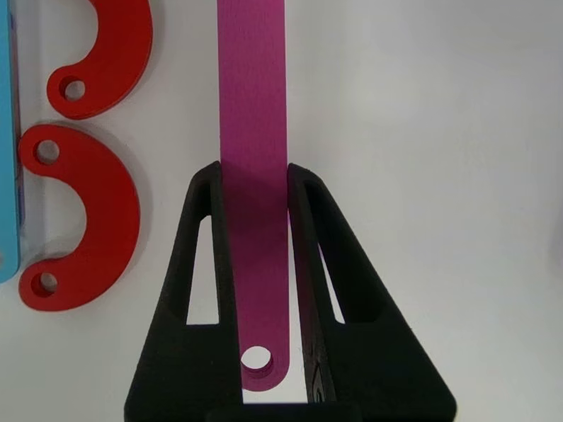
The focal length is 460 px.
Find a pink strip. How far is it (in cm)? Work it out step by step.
Location: (243, 181)
Edges: (222, 169), (286, 167)
Size in pixels = √((286 − 222)² + (169 − 167)²) = 64 px
Actual size ≈ 1.7 cm
Distance from the camera = focal length × actual size / size in pixels = 460 × 1.7 / 64 = 12.2 cm
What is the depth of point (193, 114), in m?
0.183
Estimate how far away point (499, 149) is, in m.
0.199
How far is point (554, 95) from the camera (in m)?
0.200
